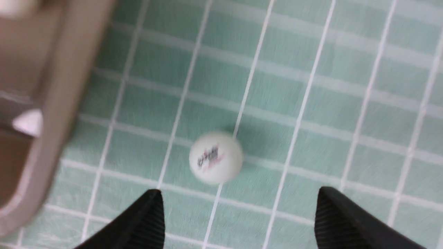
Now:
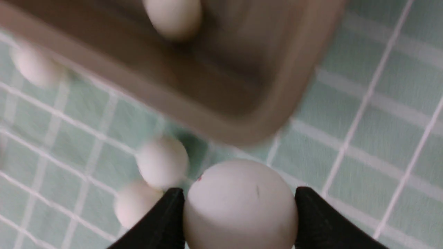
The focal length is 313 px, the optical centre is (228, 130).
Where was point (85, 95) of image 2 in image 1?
out of view
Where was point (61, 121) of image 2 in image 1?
out of view
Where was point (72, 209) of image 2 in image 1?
out of view
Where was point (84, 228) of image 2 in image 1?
out of view
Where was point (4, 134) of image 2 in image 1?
out of view
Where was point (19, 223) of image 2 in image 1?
out of view
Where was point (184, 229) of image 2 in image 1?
on the gripper
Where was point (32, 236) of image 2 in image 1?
out of view
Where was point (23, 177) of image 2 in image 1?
out of view
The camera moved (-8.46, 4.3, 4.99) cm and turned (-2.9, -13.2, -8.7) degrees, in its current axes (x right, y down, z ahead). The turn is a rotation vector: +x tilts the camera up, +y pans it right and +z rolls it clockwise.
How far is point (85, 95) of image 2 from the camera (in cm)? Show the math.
Same point in image 1: out of view, so can't triangulate
Estimated depth: about 25.7 cm
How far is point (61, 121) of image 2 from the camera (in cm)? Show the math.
Same point in image 1: out of view, so can't triangulate
Estimated depth: about 26.6 cm
